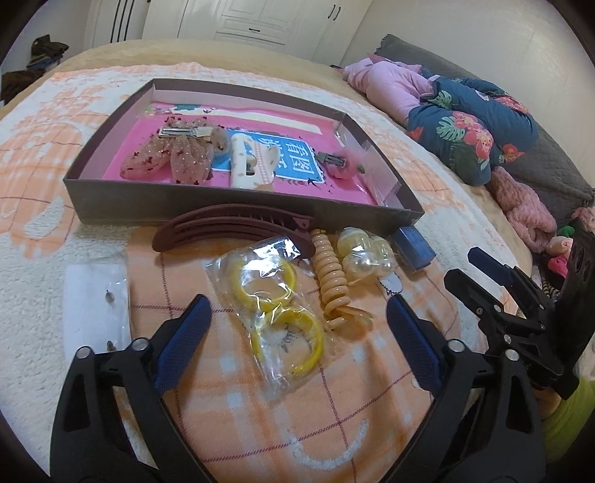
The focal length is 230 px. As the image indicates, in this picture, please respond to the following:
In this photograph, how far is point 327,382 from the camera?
105mm

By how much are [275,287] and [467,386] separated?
102mm

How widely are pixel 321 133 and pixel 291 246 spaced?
0.814 feet

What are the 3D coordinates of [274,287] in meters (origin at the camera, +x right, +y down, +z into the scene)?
(-0.012, 0.027, 0.122)

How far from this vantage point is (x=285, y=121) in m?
0.301

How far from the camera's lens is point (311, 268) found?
15.8 centimetres

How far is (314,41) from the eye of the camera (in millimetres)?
1941

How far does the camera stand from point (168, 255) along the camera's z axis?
0.123 metres

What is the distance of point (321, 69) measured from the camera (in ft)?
3.710

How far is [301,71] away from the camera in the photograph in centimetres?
79.7

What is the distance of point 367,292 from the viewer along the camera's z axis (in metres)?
0.162

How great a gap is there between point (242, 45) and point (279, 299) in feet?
5.063

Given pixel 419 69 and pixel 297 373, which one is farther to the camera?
pixel 419 69

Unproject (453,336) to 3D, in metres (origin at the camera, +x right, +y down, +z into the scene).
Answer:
(0.139, 0.088, 0.155)

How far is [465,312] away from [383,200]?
155mm

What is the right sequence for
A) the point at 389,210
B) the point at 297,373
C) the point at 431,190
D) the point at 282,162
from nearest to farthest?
the point at 297,373
the point at 389,210
the point at 282,162
the point at 431,190

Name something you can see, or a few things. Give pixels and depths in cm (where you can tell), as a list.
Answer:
- pink fuzzy clip (340,164): 23.2 cm
- sheer bow clip (175,156): 14.8 cm
- beige spiral hair tie (331,282)
- brown curved hair clip (231,229): 13.6 cm
- shallow brown box (186,197): 12.1 cm

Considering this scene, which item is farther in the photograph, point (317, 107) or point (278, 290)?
point (317, 107)
